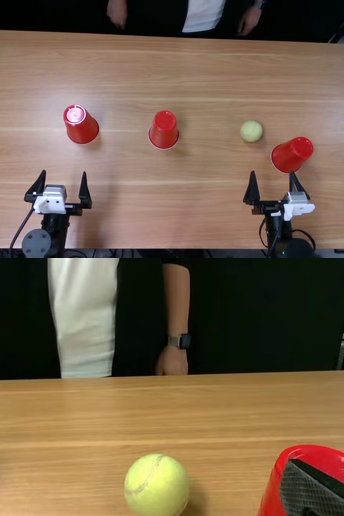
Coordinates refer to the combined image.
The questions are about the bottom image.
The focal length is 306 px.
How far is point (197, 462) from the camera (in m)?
0.387
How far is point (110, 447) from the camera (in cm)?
42.7
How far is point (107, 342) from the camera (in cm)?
69.1
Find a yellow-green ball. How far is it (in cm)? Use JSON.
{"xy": [157, 489], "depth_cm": 27.9}
